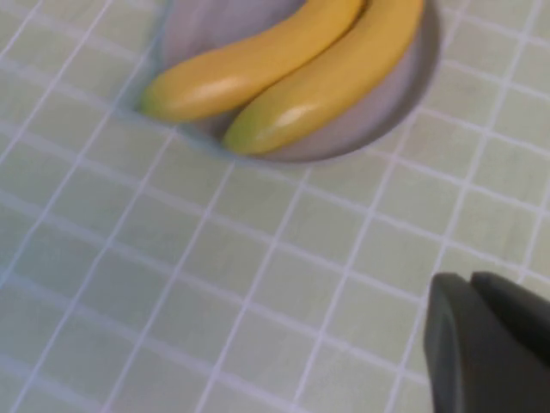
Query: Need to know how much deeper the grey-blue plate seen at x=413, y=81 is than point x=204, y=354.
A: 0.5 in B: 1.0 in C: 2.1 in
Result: C
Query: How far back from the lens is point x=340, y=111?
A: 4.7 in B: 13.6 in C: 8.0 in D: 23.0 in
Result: B
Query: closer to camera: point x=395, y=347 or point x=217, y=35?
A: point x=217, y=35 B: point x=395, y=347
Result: B
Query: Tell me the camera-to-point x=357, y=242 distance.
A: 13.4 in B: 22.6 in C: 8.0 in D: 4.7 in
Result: A
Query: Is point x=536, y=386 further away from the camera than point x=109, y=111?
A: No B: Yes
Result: A
